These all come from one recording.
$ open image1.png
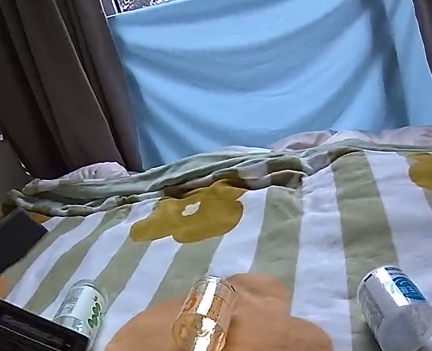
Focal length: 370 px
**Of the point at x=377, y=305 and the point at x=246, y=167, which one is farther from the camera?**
The point at x=246, y=167.

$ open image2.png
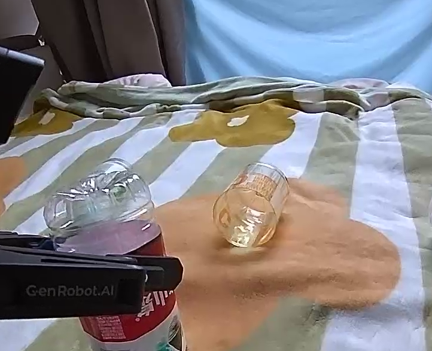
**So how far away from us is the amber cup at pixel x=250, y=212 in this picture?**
0.338 m.

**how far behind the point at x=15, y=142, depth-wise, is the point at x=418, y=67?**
0.262 m.

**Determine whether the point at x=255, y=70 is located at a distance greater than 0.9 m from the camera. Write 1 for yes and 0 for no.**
1

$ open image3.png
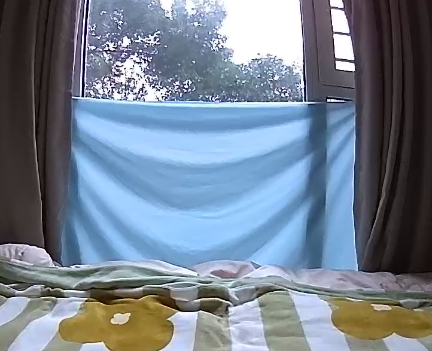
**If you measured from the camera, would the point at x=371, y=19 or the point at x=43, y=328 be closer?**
The point at x=43, y=328.

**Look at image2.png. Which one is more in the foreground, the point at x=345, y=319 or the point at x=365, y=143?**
The point at x=345, y=319.

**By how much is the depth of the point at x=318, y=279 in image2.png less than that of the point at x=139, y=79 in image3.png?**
1.077 m.

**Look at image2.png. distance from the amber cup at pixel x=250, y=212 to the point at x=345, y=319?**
0.143 m.

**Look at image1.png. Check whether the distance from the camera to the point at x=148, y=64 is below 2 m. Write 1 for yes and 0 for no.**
1

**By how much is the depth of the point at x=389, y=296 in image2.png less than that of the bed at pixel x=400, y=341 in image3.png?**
0.322 m.

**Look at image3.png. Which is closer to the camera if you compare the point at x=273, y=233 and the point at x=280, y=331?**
The point at x=280, y=331.

